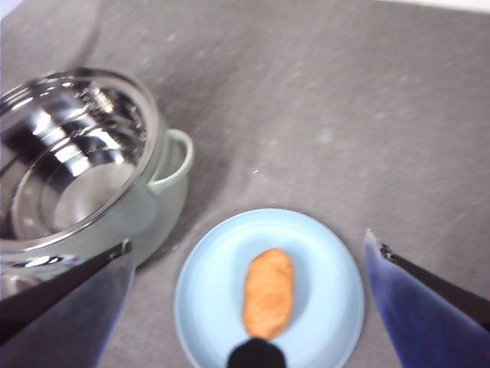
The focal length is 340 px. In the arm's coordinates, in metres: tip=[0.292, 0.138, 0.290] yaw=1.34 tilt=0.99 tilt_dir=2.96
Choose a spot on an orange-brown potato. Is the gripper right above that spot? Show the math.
Orange-brown potato: pixel (268, 306)
Going straight down, the gripper lands at: (270, 361)
Gap right in the picture ≈ 0.001 m
Gap up in the picture ≈ 0.038 m
Picture right, in the arm's axes = (cos(yaw), sin(yaw)) = (cos(1.34), sin(1.34)) = (0.229, 0.973)
Picture up, in the arm's axes = (-sin(yaw), cos(yaw)) = (-0.973, 0.229)
Move = gap right · picture right + gap up · picture up = 0.001 · (0.229, 0.973) + 0.038 · (-0.973, 0.229) = (-0.037, 0.010) m
Target = tip + move = (0.292, 0.138) + (-0.037, 0.010) = (0.255, 0.148) m
Length of the move = √((-0.037)² + 0.010²) = 0.038 m
Lined up (within 0.02 m)? 0.038 ≥ 0.02, so no
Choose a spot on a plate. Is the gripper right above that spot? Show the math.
Plate: pixel (320, 336)
Going straight down, the gripper lands at: (270, 361)
Gap right in the picture ≈ 0.053 m
Gap up in the picture ≈ 0.022 m
Picture right, in the arm's axes = (cos(yaw), sin(yaw)) = (cos(1.34), sin(1.34)) = (0.229, 0.973)
Picture up, in the arm's axes = (-sin(yaw), cos(yaw)) = (-0.973, 0.229)
Move = gap right · picture right + gap up · picture up = 0.053 · (0.229, 0.973) + 0.022 · (-0.973, 0.229) = (-0.009, 0.057) m
Target = tip + move = (0.292, 0.138) + (-0.009, 0.057) = (0.283, 0.195) m
Length of the move = √((-0.009)² + 0.057²) = 0.058 m
Lined up (within 0.02 m)? 0.058 ≥ 0.02, so no
